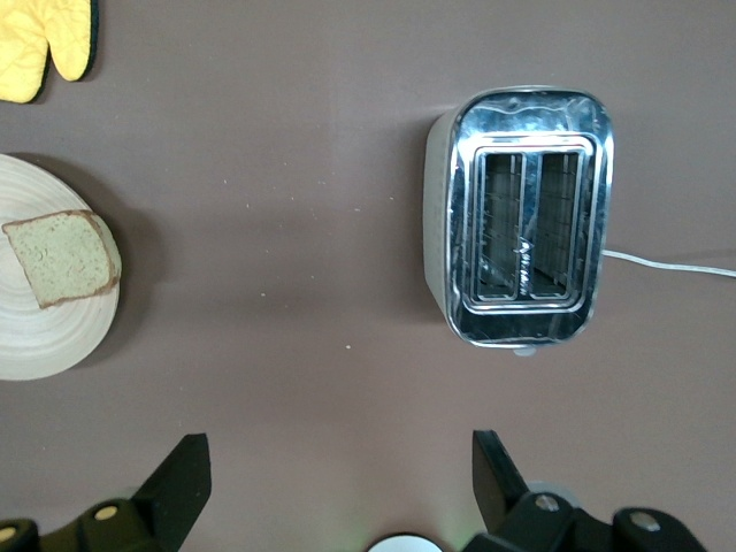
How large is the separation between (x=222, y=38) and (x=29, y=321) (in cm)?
47.0

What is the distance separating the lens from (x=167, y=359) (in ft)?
2.10

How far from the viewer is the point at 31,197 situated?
0.56 meters

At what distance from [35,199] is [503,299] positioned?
58.8 centimetres

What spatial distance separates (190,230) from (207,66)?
20.9 centimetres

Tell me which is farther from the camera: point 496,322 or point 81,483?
point 81,483

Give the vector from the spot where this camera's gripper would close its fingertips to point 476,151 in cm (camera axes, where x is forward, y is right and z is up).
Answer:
(23.6, 10.6, 17.4)

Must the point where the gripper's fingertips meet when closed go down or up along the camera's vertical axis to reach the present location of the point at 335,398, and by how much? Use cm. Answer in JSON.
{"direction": "down", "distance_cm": 11.8}

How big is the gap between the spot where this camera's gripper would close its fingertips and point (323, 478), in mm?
586

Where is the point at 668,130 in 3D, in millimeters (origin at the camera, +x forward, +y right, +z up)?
(569, 385, 190)

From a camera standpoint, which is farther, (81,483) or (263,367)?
(81,483)

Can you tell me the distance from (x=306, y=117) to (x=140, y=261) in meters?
0.30

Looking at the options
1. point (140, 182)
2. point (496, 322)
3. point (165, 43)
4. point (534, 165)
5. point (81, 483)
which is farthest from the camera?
point (81, 483)

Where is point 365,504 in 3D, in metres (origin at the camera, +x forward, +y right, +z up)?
(0.700, -0.009, -0.358)

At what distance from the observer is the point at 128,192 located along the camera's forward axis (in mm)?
586

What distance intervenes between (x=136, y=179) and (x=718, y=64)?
0.76 meters

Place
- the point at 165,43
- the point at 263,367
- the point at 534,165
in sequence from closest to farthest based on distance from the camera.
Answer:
the point at 534,165, the point at 165,43, the point at 263,367

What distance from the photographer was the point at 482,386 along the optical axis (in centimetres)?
65.3

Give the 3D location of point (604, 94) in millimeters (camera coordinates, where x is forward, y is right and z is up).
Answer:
(559, 296, 232)

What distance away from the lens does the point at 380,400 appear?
657mm

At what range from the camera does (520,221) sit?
42.3cm

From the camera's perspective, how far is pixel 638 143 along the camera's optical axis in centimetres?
57.3

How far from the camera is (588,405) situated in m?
0.66

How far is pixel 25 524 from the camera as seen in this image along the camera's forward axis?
0.10 meters

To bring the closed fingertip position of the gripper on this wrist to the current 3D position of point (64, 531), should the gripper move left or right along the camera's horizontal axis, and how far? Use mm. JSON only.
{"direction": "left", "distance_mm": 61}

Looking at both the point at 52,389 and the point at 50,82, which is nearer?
the point at 50,82

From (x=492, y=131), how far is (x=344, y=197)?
241mm
